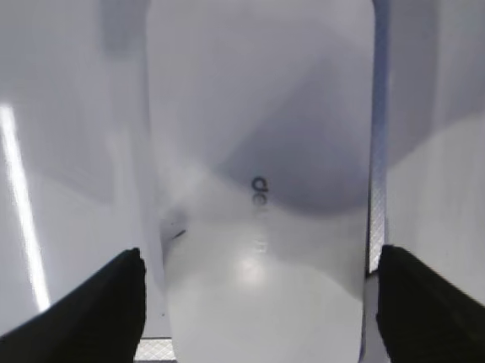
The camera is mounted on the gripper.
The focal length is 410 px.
Are the gripper and the eraser at pixel x=261, y=185 aligned to within 48 mm?
Options: No | Yes
Answer: Yes
